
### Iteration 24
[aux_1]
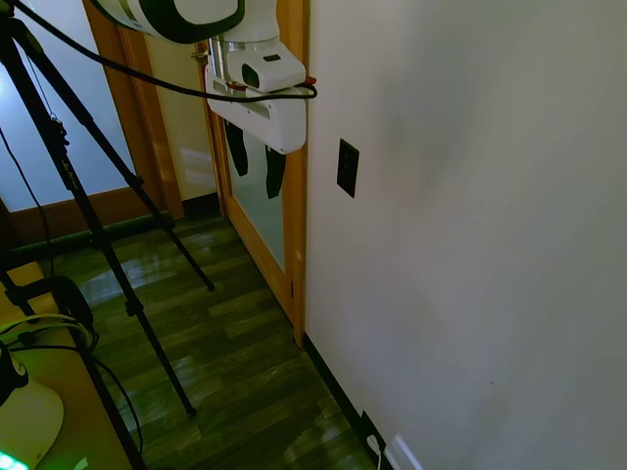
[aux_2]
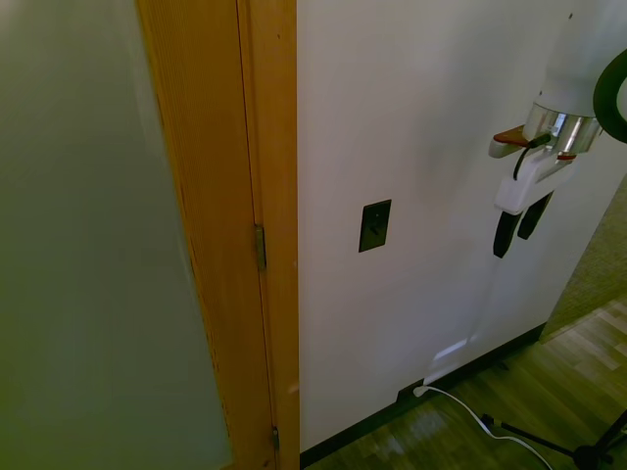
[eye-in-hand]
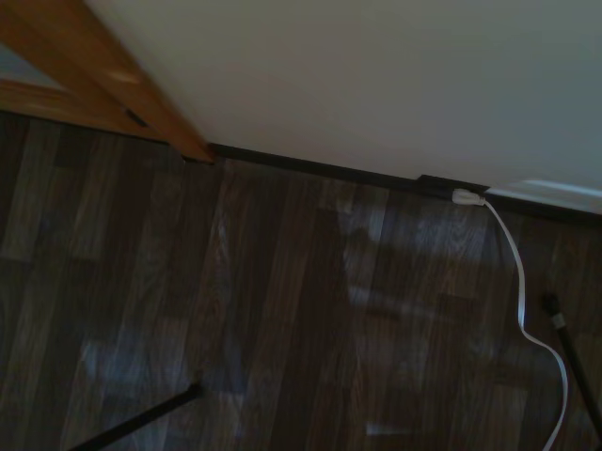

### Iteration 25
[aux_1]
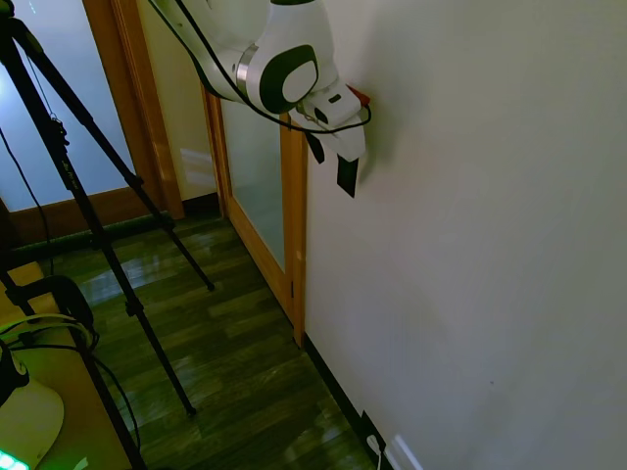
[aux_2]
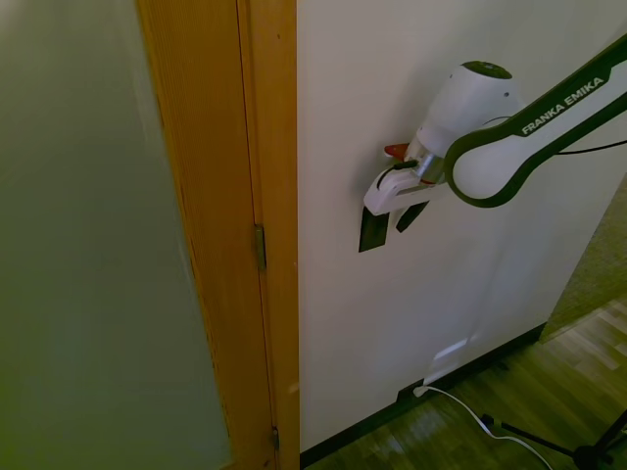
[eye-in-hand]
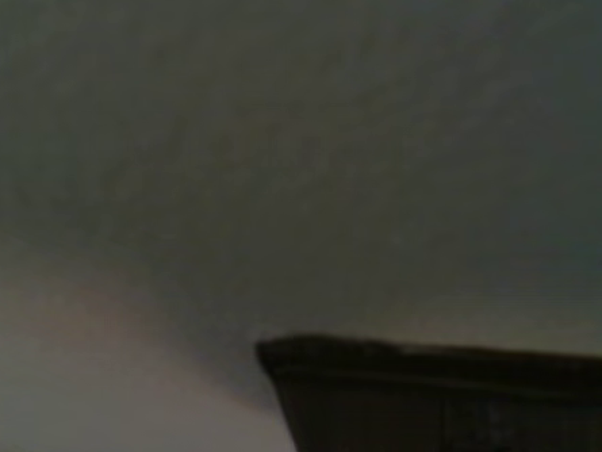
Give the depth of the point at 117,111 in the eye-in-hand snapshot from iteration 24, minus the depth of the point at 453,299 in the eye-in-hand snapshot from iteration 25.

77.8 cm.

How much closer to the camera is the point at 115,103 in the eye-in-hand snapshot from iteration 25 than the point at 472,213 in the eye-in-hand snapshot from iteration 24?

109.9 cm.

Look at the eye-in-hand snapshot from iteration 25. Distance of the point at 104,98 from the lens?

7.8 cm.

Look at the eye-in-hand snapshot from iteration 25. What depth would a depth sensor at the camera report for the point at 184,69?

7.3 cm.

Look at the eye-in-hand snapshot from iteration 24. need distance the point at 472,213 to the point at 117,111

71.9 cm.

